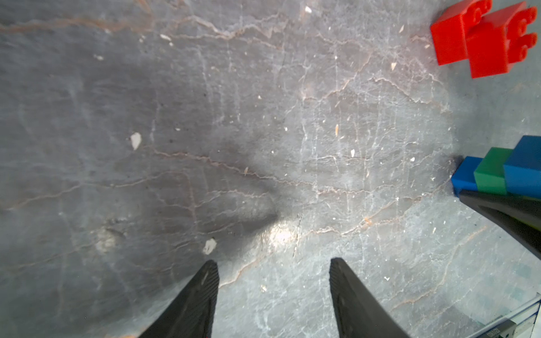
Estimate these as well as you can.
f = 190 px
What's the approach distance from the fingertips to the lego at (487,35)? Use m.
0.089
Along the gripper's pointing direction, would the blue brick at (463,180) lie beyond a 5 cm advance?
Yes.
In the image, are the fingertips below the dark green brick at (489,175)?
Yes.
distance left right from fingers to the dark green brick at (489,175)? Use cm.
right by 19.7
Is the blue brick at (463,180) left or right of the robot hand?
right
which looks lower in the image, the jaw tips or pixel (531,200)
The jaw tips.
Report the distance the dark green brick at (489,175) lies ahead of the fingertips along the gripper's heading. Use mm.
85
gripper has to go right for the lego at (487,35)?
Yes.
